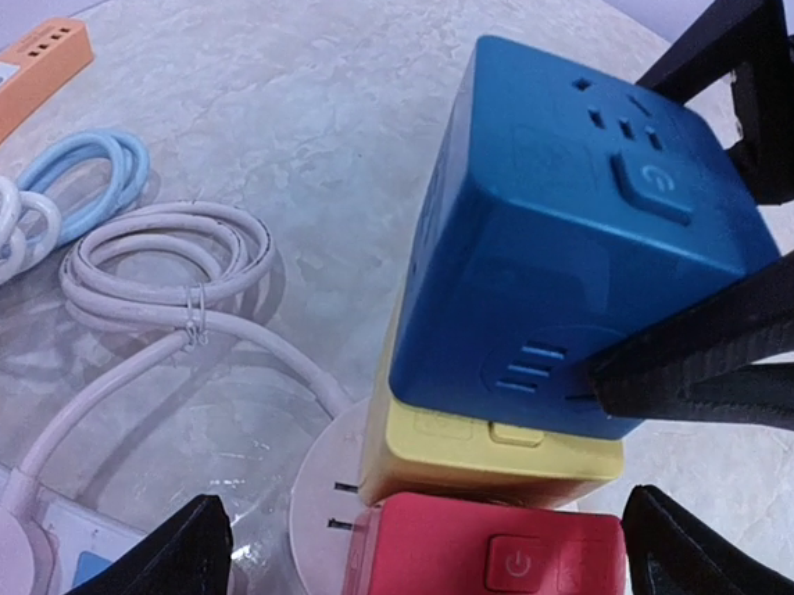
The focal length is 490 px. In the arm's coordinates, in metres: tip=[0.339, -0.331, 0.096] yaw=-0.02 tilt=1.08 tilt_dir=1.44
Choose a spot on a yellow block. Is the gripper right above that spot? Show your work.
Yellow block: pixel (419, 451)
Spot straight below the gripper: (424, 522)
Gap right in the picture ≈ -0.001 m
Gap up in the picture ≈ 0.015 m
Picture right, in the arm's axes = (cos(yaw), sin(yaw)) = (cos(-0.02), sin(-0.02)) = (1.000, -0.020)
Picture up, in the arm's axes = (-sin(yaw), cos(yaw)) = (0.020, 1.000)
Move = gap right × picture right + gap up × picture up = -0.001 × (1.000, -0.020) + 0.015 × (0.020, 1.000) = (-0.001, 0.015) m
New position = tip + move = (0.339, -0.331) + (-0.001, 0.015) = (0.338, -0.316) m
Distance to move = √((-0.001)² + 0.015²) = 0.015 m
Lined up (within 0.02 m)? 0.015 < 0.02, so yes
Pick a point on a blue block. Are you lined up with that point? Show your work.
Blue block: pixel (589, 210)
Spot straight below the gripper: (424, 522)
Gap right in the picture ≈ 0.010 m
Gap up in the picture ≈ 0.031 m
Picture right, in the arm's axes = (cos(yaw), sin(yaw)) = (cos(-0.02), sin(-0.02)) = (1.000, -0.020)
Picture up, in the arm's axes = (-sin(yaw), cos(yaw)) = (0.020, 1.000)
Move = gap right × picture right + gap up × picture up = 0.010 × (1.000, -0.020) + 0.031 × (0.020, 1.000) = (0.011, 0.031) m
New position = tip + move = (0.339, -0.331) + (0.011, 0.031) = (0.350, -0.300) m
Distance to move = √(0.011² + 0.031²) = 0.033 m
Lined up (within 0.02 m)? 0.033 ≥ 0.02, so no
